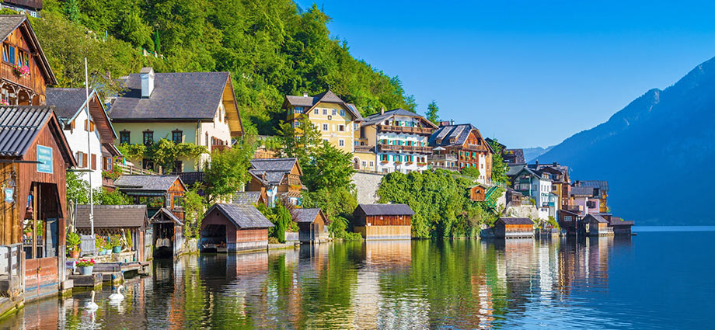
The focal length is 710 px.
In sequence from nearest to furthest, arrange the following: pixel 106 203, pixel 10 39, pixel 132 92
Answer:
pixel 10 39 < pixel 106 203 < pixel 132 92

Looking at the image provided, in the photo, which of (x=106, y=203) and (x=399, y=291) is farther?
(x=106, y=203)

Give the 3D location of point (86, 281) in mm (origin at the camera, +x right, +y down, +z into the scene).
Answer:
(-13494, 5808, 35531)

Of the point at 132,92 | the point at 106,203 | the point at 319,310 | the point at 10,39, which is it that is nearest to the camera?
the point at 319,310

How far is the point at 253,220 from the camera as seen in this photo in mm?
65875

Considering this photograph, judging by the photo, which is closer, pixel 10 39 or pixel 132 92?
pixel 10 39

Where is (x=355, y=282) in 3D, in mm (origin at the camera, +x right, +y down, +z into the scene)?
(-117, 7040, 42781)

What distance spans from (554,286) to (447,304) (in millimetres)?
11651

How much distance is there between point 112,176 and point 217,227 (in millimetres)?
14151

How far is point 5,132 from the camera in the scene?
29.3 m

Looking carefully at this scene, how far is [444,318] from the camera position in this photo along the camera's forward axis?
1165 inches

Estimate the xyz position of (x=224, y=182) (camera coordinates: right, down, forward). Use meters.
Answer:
(-12.55, 1.68, 67.12)

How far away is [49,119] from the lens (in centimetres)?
3052

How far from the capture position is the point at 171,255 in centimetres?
5712

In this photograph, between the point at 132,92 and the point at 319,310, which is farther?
the point at 132,92

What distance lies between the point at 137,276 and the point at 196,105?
2982cm

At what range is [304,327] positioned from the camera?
27250 mm

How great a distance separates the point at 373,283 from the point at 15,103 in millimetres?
22916

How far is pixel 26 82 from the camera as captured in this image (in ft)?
132

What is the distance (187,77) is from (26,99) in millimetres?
34143

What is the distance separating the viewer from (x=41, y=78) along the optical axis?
42812 millimetres

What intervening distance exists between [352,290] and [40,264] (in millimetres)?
16114

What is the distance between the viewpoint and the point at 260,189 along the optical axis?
78.1 meters
